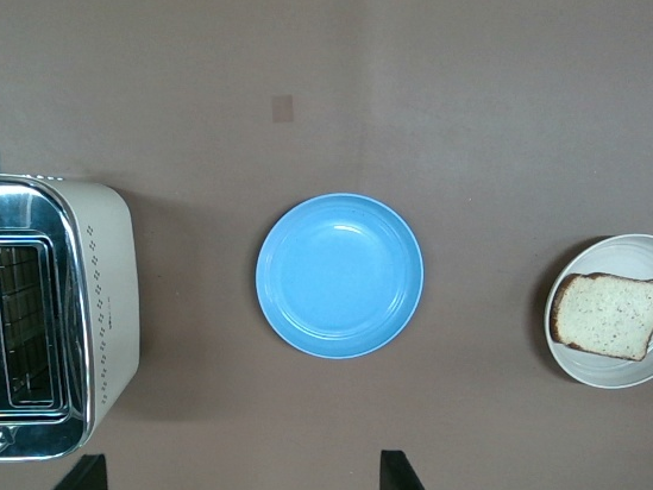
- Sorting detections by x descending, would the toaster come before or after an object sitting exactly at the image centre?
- After.
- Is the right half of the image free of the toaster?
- Yes.
